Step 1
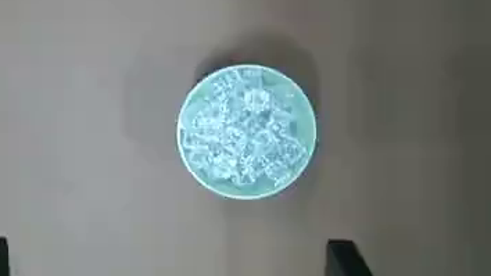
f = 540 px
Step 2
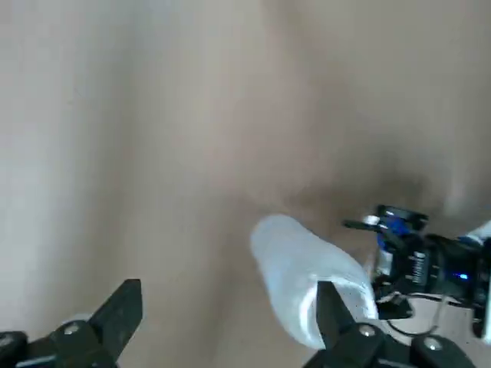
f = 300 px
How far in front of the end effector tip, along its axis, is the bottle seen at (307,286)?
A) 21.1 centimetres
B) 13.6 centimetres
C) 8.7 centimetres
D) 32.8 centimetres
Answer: C
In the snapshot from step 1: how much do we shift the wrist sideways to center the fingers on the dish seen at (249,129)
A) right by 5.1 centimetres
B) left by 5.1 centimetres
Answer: A
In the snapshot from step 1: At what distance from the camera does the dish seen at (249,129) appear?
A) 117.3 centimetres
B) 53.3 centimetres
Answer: B
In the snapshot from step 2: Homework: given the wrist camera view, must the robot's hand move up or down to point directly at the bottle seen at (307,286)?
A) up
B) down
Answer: B
